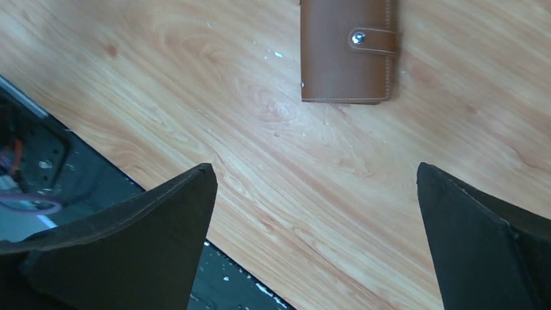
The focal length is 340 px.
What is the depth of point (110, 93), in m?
0.382
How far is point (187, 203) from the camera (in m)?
0.114
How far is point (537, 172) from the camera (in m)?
0.272
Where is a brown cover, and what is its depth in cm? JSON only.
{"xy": [346, 1], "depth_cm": 28.0}
